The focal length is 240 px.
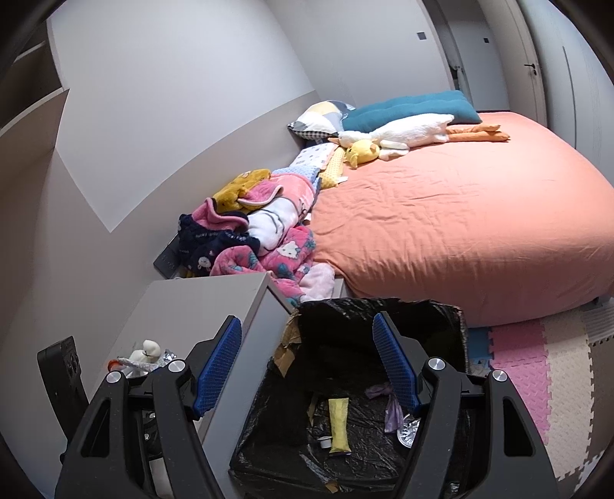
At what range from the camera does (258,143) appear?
123.4 centimetres

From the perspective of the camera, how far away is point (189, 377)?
0.234 feet

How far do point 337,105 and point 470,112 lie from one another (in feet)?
3.579

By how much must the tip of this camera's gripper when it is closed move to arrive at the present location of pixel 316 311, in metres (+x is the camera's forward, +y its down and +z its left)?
(0.318, 0.065, -0.015)

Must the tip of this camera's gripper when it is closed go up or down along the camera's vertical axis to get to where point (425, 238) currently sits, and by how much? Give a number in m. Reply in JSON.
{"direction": "up", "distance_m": 0.102}

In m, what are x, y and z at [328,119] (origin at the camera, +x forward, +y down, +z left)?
(1.550, -1.049, -0.151)

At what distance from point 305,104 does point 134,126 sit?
175.8cm

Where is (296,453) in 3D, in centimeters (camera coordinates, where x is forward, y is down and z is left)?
(36.8, 41.1, 2.4)

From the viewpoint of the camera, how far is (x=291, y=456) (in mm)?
350

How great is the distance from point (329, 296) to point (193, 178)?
698 mm

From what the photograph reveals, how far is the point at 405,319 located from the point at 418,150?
115.7cm

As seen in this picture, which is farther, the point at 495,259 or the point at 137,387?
the point at 495,259

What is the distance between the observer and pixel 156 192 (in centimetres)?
68.1

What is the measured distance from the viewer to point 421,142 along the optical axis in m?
1.141

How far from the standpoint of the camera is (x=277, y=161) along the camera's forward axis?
55.20 inches

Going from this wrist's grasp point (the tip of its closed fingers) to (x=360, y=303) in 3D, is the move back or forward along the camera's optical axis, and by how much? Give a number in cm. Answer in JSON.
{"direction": "forward", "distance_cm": 28.3}

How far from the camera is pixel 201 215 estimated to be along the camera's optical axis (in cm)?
66.5

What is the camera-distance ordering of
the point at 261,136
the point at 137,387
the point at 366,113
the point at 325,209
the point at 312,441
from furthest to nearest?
1. the point at 366,113
2. the point at 261,136
3. the point at 325,209
4. the point at 312,441
5. the point at 137,387

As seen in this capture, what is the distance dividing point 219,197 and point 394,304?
0.663 meters

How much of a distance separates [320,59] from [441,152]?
6.441ft

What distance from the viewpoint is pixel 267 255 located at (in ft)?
2.511

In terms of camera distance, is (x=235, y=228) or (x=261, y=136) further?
(x=261, y=136)

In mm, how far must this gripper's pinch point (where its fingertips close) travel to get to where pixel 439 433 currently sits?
93

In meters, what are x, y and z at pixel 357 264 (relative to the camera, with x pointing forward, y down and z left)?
(0.767, 0.019, -0.161)

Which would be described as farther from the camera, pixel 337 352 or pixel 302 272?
pixel 302 272

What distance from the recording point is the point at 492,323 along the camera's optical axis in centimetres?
68.0

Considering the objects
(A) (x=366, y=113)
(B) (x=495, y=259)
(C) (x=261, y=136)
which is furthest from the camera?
(A) (x=366, y=113)
